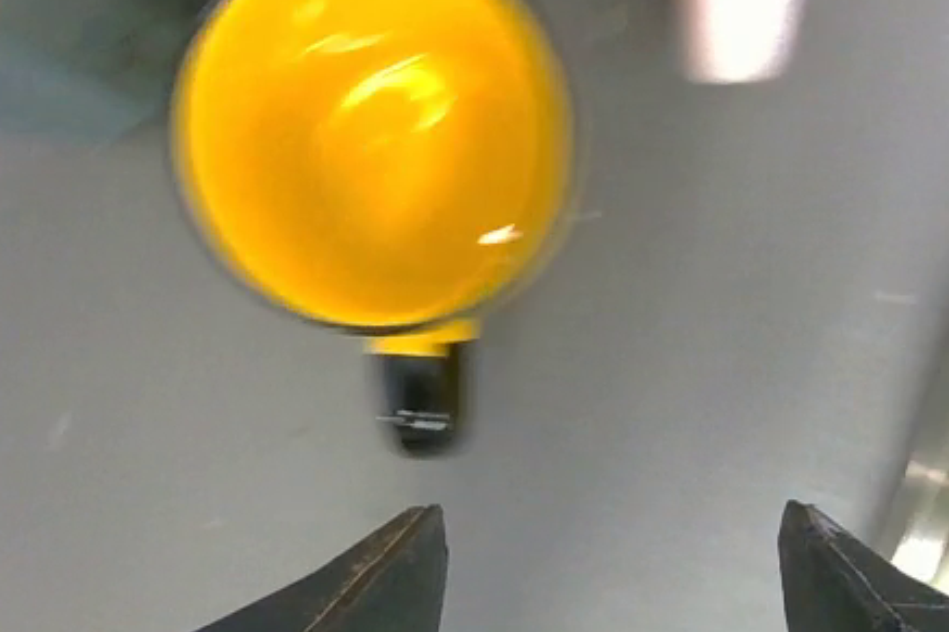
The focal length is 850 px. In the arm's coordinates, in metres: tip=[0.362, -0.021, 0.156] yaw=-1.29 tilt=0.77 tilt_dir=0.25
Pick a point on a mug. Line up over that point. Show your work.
Mug: pixel (372, 111)
Where the gripper would land: (600, 433)
Gap right in the picture ~ -0.056 m
Gap up in the picture ~ 0.087 m
Picture right, in the arm's axes = (cos(yaw), sin(yaw)) = (cos(-1.29), sin(-1.29)) = (0.277, -0.961)
Picture up, in the arm's axes = (-sin(yaw), cos(yaw)) = (0.961, 0.277)
Move = gap right * picture right + gap up * picture up = -0.056 * (0.277, -0.961) + 0.087 * (0.961, 0.277) = (0.068, 0.078) m
Target = tip + move = (0.362, -0.021) + (0.068, 0.078) = (0.430, 0.057) m
Distance to move = sqrt(0.068**2 + 0.078**2) = 0.103 m
Lined up before moving (within 0.02 m)? 0.103 >= 0.02, so no
